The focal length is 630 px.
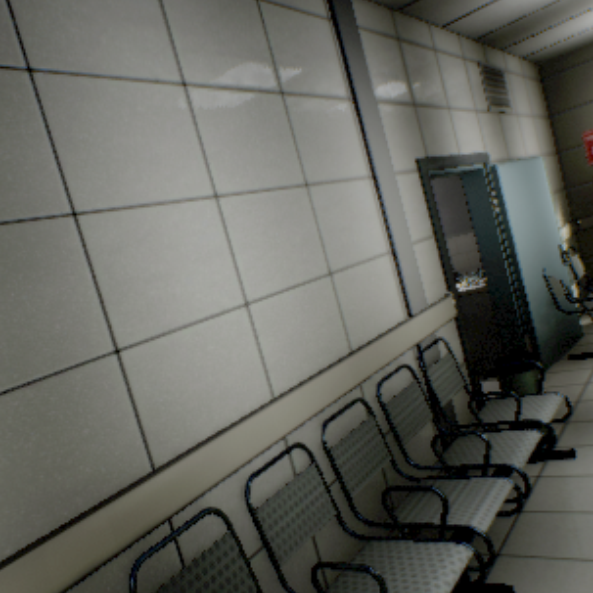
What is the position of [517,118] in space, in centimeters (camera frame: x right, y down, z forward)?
(240, -195, 790)

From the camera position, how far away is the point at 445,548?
2.56 metres

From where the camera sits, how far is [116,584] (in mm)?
1873

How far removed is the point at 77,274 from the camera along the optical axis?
79.7 inches

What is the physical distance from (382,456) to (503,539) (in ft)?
2.67

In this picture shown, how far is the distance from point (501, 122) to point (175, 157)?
547 cm

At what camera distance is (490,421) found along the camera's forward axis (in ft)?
13.2

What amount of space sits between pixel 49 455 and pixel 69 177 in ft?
3.09

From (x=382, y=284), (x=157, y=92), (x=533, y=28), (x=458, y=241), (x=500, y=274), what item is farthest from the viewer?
(x=458, y=241)

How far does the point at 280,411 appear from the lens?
276 centimetres

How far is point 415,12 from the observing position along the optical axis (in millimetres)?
5305

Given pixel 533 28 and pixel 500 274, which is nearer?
pixel 500 274

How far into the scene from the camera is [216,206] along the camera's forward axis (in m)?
2.76

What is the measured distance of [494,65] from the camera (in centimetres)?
742

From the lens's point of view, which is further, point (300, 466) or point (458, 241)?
point (458, 241)

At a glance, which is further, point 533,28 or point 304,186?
point 533,28

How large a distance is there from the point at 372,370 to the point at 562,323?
4206 mm

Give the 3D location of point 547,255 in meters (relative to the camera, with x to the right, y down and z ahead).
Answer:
(2.49, -0.36, 7.06)

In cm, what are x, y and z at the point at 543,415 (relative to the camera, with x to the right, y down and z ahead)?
(141, 73, 392)

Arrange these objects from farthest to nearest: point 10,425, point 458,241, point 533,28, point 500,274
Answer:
point 458,241 > point 533,28 > point 500,274 > point 10,425

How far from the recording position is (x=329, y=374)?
10.4 feet

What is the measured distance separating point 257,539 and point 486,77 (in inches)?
230

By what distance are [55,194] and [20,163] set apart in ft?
0.49
